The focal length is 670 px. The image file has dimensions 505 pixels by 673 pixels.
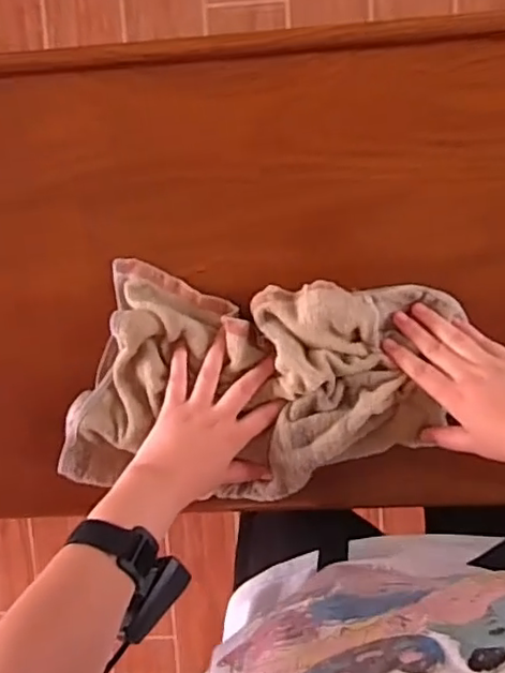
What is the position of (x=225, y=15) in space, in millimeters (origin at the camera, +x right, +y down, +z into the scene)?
(-48, -574, 1244)

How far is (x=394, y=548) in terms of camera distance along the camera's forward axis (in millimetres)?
558

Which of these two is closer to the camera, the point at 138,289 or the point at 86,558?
the point at 86,558

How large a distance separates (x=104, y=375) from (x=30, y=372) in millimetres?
86

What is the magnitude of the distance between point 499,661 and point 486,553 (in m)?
0.267

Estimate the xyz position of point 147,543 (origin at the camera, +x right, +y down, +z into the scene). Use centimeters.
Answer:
(-7.7, 15.2, 48.3)

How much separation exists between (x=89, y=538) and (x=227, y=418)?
6.03 inches

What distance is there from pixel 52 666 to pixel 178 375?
0.801 ft

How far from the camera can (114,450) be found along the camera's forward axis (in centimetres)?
58.1

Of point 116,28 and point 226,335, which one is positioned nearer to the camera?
point 226,335

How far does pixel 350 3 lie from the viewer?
123.0 cm

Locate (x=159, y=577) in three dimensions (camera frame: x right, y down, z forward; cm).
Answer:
(-7.3, 18.7, 51.0)

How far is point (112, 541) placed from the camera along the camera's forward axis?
1.537ft

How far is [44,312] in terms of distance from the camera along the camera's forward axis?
629 millimetres

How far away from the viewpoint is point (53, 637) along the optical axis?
1.360 feet

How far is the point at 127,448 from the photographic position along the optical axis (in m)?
0.575

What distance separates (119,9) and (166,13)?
0.282ft

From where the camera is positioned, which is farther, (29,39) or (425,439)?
(29,39)

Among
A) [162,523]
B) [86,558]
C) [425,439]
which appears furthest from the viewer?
[425,439]

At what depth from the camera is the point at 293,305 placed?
1.809ft

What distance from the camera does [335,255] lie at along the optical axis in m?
0.576

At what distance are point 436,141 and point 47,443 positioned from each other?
1.421ft

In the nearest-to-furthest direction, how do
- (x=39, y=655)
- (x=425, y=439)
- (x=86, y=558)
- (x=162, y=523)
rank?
1. (x=39, y=655)
2. (x=86, y=558)
3. (x=162, y=523)
4. (x=425, y=439)
